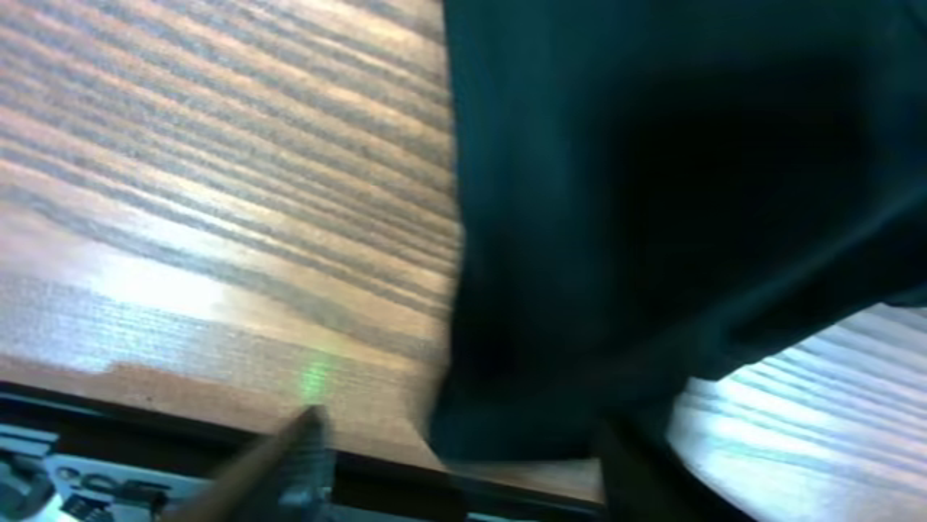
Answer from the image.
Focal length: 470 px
fingertips to the black fabric at (693,132) along approach axis (mm):
49
vertical gripper jog to the black fabric at (693,132) in wrist frame (mm; use signs: + is up):
50
the black fabric at (693,132) offset left or right of the fingertips (mm; count left as positive):
-58
